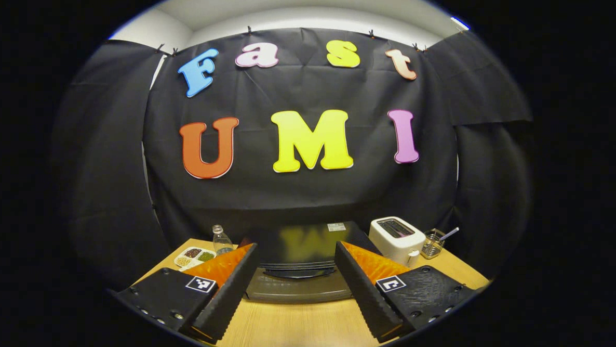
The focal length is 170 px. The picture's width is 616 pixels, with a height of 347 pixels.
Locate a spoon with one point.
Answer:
[450, 233]

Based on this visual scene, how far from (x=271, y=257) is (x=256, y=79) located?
0.759 meters

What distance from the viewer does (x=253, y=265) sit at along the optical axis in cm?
11.8

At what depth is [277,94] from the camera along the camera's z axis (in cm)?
63.3

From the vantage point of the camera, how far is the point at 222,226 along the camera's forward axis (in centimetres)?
62.4

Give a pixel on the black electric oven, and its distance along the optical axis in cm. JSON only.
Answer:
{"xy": [301, 243], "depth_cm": 35.0}

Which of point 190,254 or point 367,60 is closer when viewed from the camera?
point 190,254

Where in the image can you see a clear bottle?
[221, 239]

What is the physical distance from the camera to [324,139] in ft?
2.222

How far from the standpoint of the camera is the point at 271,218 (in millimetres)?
646

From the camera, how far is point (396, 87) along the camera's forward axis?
2.137ft

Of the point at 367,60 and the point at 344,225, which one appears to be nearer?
the point at 344,225

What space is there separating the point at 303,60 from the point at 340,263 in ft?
2.849

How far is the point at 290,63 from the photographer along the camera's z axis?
619mm

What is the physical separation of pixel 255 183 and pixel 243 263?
572 mm

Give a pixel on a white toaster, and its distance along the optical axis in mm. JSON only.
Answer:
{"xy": [397, 236], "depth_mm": 383}

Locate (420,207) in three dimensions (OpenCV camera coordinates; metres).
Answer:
(0.598, 0.201, 0.714)

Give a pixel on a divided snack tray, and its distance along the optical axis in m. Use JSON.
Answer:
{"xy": [193, 254], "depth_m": 0.442}

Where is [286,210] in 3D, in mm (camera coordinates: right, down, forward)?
(-86, 172, 651)

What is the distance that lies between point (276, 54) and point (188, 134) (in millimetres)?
603

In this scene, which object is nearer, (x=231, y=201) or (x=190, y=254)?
(x=190, y=254)

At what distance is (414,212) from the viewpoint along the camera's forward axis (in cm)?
71.3
